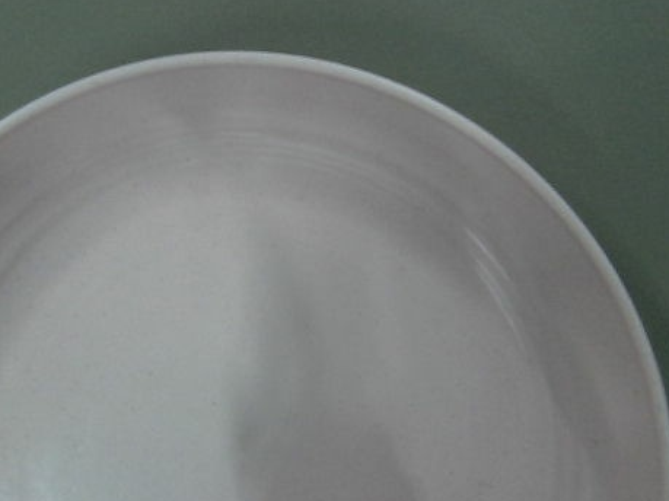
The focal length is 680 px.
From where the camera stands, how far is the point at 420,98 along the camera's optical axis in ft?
0.514

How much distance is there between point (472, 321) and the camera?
0.580ft

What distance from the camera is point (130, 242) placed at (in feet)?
0.583

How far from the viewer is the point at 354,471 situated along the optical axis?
6.99 inches

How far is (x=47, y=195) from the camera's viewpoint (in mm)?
170

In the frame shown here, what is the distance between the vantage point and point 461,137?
0.160m

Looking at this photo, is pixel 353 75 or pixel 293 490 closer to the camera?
pixel 353 75

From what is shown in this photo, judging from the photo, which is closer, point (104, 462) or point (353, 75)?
point (353, 75)

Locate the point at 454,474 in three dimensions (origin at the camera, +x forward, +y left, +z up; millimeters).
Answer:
(177, -30, -57)

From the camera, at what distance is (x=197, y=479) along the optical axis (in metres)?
0.177

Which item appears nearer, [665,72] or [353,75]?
[353,75]

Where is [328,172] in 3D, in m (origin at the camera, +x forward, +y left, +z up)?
(0.175, 0.002, 0.020)

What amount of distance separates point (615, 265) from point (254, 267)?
95mm

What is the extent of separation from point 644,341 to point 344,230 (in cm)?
7.5

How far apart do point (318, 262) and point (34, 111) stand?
0.080 meters

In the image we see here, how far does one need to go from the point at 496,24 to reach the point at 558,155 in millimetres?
39

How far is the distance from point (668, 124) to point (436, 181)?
6.7cm

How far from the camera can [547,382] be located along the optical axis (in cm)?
17.2

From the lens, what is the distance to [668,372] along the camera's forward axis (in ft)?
0.598

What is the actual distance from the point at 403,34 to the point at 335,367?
0.301 ft

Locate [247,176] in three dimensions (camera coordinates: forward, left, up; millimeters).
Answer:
(177, 23, 19)
